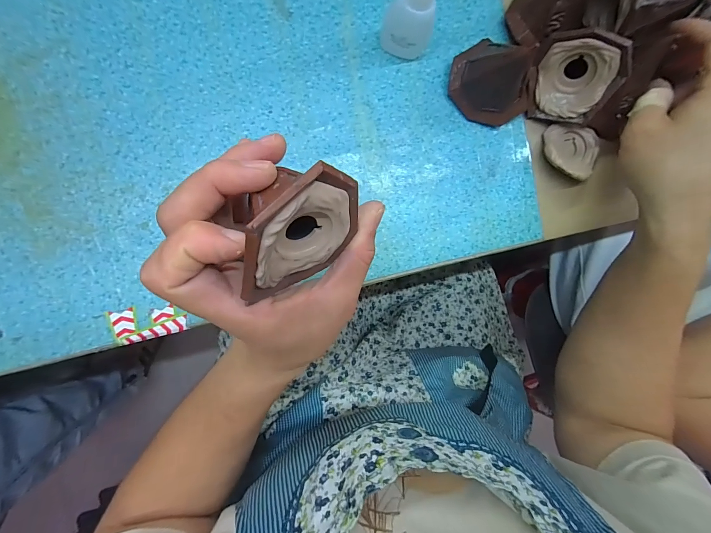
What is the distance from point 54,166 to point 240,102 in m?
0.140

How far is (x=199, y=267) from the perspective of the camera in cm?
12.6

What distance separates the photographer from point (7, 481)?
44.4 cm

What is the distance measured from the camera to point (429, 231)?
27.3 centimetres

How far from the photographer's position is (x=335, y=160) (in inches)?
10.27

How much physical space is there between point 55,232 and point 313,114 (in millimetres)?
208

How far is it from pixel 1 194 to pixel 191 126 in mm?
139

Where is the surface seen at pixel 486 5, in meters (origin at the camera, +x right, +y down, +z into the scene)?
(0.108, -0.214, 0.271)

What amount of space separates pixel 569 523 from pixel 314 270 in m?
0.205

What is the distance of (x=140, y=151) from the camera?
244 mm

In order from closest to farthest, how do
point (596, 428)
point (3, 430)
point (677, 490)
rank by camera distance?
point (677, 490), point (596, 428), point (3, 430)

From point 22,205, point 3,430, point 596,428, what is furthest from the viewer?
point 3,430

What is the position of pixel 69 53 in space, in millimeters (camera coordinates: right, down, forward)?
(-204, -152, 236)

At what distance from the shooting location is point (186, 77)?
245 millimetres

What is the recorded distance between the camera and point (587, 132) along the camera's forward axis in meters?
0.276

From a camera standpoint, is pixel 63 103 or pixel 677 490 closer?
pixel 677 490

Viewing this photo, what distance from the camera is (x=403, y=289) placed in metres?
0.479

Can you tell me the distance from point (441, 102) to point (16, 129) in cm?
31.4

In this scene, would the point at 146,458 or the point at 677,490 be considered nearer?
the point at 677,490

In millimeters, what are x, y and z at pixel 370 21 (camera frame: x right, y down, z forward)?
(12, -193, 260)

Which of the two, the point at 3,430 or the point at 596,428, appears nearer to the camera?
the point at 596,428

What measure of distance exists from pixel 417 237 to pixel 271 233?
0.172m

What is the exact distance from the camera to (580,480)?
0.252 metres
